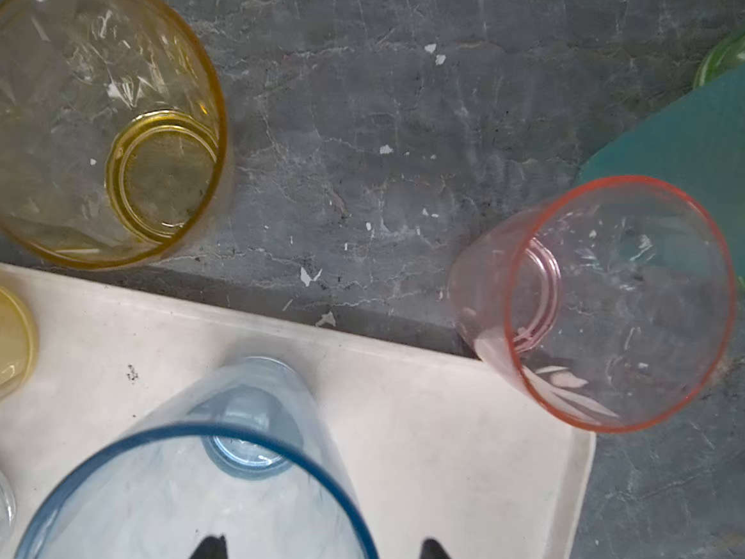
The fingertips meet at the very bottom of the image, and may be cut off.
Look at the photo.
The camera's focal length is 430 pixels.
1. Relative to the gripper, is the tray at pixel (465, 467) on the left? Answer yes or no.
no
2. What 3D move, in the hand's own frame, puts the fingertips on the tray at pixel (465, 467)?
8.3 centimetres to the right, then 9.5 centimetres down, then 11.8 centimetres forward
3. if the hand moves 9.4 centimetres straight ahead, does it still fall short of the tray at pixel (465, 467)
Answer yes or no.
yes
